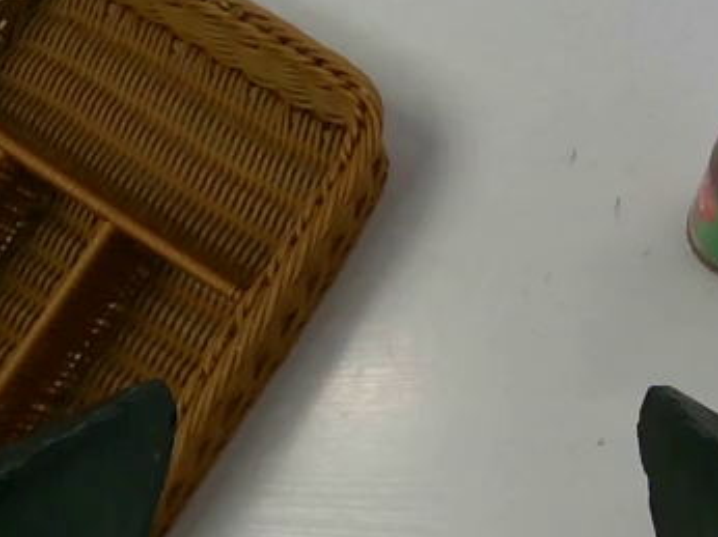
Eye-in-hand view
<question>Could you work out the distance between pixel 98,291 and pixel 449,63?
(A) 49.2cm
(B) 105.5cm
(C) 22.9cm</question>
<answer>(C)</answer>
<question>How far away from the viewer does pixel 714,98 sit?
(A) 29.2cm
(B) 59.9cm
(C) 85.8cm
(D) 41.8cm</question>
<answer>(D)</answer>
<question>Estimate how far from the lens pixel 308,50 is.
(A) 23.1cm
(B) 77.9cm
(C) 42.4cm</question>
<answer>(C)</answer>
